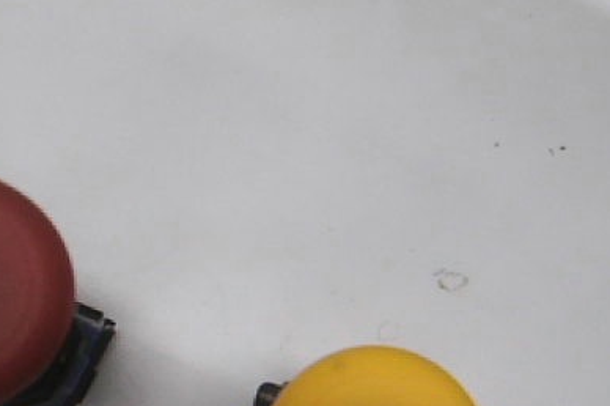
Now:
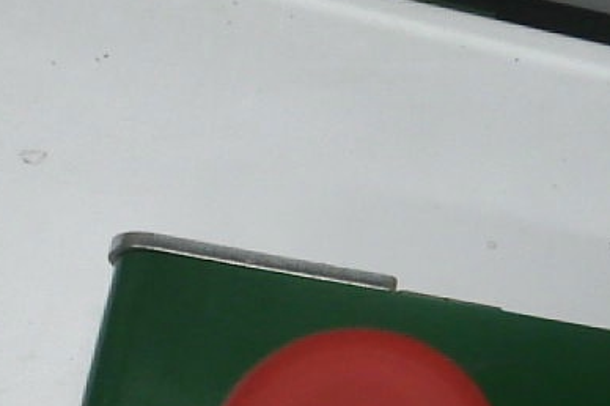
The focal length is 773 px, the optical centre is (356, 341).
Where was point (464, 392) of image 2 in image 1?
moved
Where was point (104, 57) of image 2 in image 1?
[560, 149]
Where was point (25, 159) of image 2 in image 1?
[442, 283]
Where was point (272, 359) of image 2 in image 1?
moved
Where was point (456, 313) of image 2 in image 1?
out of view
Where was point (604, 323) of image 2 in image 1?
out of view
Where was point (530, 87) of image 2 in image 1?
out of view
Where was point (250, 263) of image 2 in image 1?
out of view
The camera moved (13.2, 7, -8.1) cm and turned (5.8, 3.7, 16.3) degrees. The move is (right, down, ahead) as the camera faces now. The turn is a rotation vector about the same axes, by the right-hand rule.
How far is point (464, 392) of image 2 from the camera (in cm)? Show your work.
Same point in image 1: it moved, so can't triangulate
Depth ≈ 10.5 cm
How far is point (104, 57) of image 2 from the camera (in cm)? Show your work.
Same point in image 1: (560, 149)
Lens distortion: small
With the camera's turn undone = (560, 149) rotated by (-5.8, -3.7, -16.3) degrees = (455, 191)
Shift in x = 455 - 104 = 351 px
Pixels from centre = 455 - 356 = 99 px
Depth = (focal length * move right - pixels from centre * move ahead) / shift = (773 * 13.2 - 99 * (-8.1)) / 351 = (10203.6 - (-801.9)) / 351 = 11005.5 / 351 = 31.4 cm
